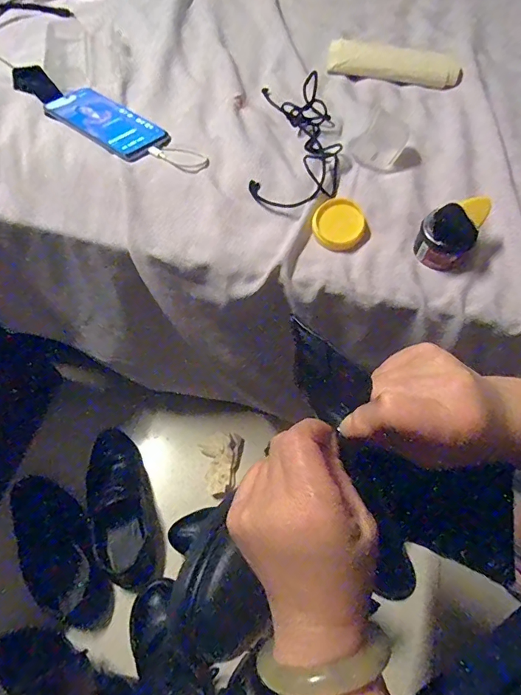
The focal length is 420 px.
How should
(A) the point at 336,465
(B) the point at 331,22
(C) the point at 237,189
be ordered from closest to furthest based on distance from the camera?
1. (A) the point at 336,465
2. (C) the point at 237,189
3. (B) the point at 331,22

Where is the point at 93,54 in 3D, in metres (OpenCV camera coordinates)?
(-0.244, -0.426, 0.618)

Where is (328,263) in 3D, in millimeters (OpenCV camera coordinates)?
(74, -92, 464)

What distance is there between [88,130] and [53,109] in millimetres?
70

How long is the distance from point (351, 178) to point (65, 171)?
337 mm

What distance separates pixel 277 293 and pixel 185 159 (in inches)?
7.77

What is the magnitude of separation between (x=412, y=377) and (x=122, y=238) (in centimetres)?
37.1

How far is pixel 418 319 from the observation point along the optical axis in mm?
456

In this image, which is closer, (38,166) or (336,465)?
(336,465)

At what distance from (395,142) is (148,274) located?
0.327m

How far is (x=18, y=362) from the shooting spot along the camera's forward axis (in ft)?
2.582

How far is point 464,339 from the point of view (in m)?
0.455

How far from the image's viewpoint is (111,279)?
533 mm

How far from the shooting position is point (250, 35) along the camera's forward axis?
2.181ft

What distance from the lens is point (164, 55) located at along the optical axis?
0.623 m

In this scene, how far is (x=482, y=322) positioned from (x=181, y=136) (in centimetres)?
41.4

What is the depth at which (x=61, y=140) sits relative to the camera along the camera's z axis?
1.671 ft

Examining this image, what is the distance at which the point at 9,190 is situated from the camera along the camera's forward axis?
1.641 feet

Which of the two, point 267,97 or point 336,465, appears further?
point 267,97

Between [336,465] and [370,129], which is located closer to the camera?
[336,465]

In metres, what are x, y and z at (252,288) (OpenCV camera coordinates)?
(-0.009, -0.066, 0.474)

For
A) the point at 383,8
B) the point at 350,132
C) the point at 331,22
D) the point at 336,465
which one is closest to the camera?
the point at 336,465

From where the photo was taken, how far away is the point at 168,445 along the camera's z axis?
0.842 metres
